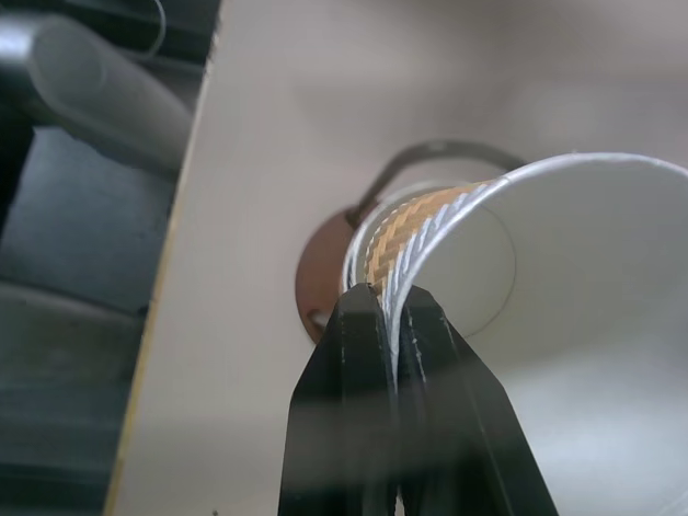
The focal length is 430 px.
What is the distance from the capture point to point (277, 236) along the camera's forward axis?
267 mm

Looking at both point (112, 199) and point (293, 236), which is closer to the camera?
point (293, 236)

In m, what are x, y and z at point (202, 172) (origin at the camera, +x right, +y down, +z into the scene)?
(-0.088, -0.053, 0.268)

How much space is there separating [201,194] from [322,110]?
3.75 inches

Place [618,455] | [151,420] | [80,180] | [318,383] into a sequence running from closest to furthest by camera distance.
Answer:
[318,383] → [618,455] → [151,420] → [80,180]

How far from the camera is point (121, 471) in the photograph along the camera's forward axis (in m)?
0.24

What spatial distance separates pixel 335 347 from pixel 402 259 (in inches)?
0.89

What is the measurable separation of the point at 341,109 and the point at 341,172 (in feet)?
0.14

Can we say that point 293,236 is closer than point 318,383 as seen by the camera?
No

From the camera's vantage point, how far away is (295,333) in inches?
10.33

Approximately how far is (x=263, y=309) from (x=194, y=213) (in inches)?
2.86

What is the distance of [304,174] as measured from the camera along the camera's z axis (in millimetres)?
275

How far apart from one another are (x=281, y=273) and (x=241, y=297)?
28mm

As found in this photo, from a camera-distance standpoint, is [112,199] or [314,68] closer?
[314,68]

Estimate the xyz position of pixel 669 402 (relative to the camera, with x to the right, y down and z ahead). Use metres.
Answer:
(0.077, 0.034, 0.103)

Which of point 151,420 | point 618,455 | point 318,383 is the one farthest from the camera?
point 151,420

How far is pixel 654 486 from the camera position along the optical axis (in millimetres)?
98

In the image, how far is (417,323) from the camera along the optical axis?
72 millimetres

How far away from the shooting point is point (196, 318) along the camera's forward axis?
0.842 feet

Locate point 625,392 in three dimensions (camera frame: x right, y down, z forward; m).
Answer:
(0.070, 0.034, 0.108)

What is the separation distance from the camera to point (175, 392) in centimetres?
25.2

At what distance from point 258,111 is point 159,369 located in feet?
0.56

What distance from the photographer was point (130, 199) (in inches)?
35.80
